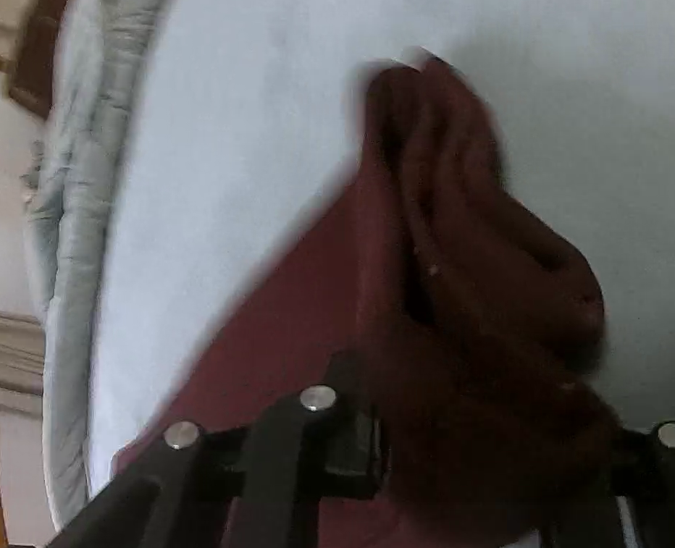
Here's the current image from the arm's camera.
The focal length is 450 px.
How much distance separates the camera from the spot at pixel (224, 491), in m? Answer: 0.078 meters or so.
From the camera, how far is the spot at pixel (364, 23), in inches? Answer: 8.6 inches, roughly.
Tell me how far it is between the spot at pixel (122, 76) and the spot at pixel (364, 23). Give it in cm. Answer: Somewhere around 113.0 centimeters.
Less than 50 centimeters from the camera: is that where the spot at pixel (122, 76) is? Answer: No
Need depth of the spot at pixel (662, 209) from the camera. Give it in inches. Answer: Approximately 3.9 inches.
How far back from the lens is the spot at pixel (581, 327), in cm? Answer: 11.2 centimeters.
